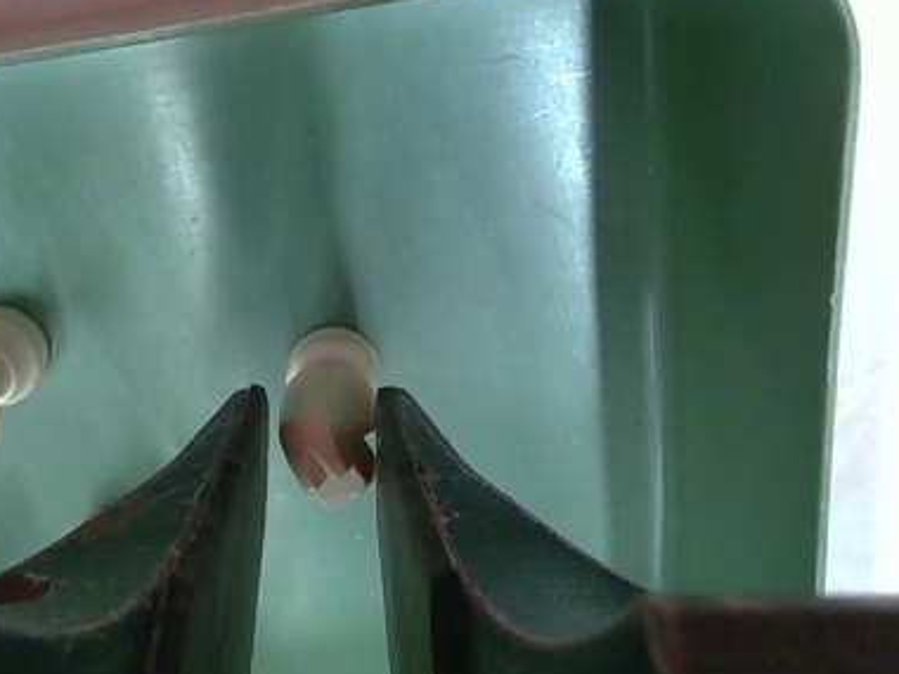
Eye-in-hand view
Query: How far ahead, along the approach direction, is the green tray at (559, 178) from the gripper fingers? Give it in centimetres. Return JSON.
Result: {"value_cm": 3.8}
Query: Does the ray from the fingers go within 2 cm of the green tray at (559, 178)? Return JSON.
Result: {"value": false}
